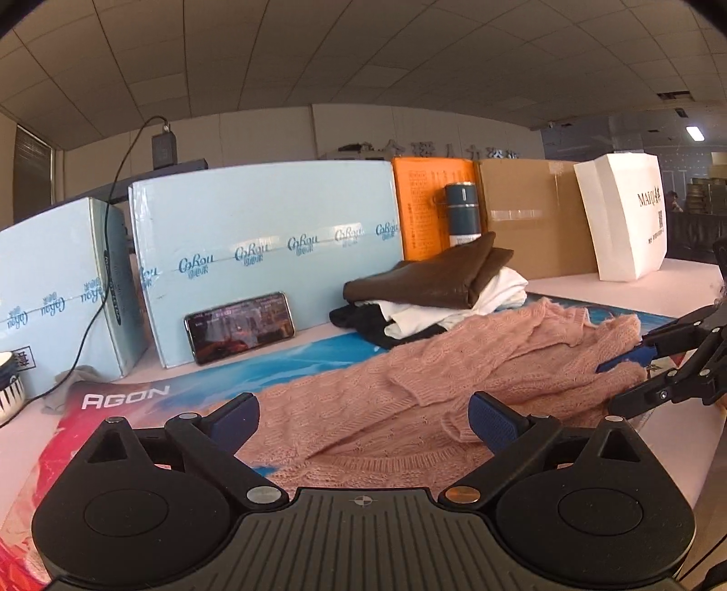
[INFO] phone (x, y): <241, 325>
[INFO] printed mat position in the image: <113, 400>
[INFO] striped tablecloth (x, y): can't see any striped tablecloth
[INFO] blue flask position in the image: <461, 209>
